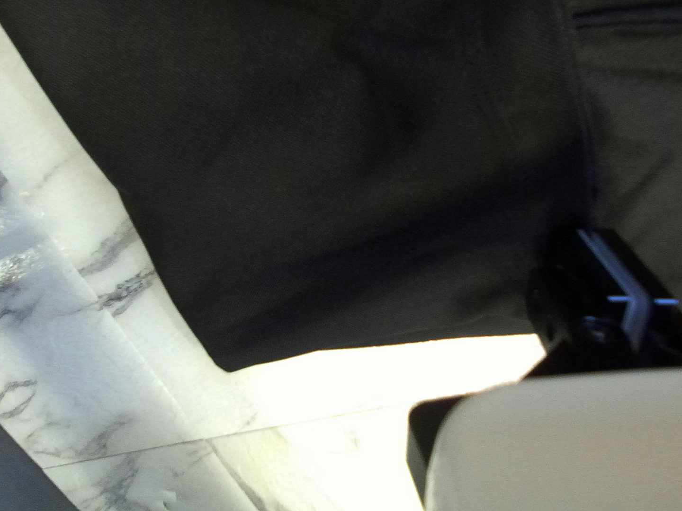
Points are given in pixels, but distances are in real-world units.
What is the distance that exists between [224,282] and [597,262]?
14.3cm

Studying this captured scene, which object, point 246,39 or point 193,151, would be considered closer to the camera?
point 246,39

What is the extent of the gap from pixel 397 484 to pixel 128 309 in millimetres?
169

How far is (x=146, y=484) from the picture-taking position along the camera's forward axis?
1.124 feet

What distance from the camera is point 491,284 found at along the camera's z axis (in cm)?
17.8

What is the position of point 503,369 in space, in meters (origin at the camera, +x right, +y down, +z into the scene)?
(0.070, 0.049, 0.216)

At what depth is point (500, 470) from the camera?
0.064 meters

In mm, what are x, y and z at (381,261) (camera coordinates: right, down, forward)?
(15, 2, 190)

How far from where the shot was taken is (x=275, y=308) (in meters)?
0.212

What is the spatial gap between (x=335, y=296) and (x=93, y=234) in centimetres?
12.8

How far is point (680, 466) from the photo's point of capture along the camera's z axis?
0.061 meters

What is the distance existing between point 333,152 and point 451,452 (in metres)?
0.127

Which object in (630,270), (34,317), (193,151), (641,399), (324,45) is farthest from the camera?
(34,317)

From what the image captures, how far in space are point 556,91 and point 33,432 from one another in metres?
0.375

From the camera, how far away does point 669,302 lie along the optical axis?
0.111m

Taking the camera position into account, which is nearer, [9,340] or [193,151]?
[193,151]

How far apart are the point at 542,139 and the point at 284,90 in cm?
8.6

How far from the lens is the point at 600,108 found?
153mm

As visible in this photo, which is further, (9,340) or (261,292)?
(9,340)

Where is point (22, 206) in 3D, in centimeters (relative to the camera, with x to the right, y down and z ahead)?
(-15.2, -2.4, 25.5)

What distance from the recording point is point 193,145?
0.628 feet

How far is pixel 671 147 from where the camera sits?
152 mm

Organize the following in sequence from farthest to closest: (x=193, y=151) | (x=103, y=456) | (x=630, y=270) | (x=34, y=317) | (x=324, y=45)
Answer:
(x=103, y=456)
(x=34, y=317)
(x=193, y=151)
(x=324, y=45)
(x=630, y=270)
